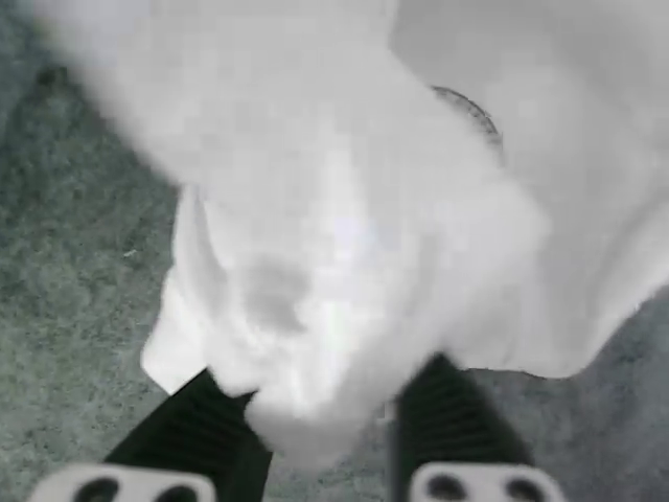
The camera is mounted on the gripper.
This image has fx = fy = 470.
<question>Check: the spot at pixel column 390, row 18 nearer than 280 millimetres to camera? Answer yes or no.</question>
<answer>Yes.</answer>
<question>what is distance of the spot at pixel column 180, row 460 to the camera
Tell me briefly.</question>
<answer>The camera sees the spot at pixel column 180, row 460 at a depth of 7.9 centimetres.</answer>
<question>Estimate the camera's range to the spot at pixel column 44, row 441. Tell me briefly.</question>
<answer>Looking through the camera, the spot at pixel column 44, row 441 is about 14.9 centimetres away.</answer>
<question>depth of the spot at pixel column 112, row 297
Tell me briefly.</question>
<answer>Measured from the camera, the spot at pixel column 112, row 297 is 13.8 centimetres away.</answer>
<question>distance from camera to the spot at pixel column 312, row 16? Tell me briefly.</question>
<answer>The distance between the lens and the spot at pixel column 312, row 16 is 12.1 centimetres.</answer>
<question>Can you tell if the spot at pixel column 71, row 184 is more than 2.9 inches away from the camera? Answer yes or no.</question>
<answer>Yes.</answer>
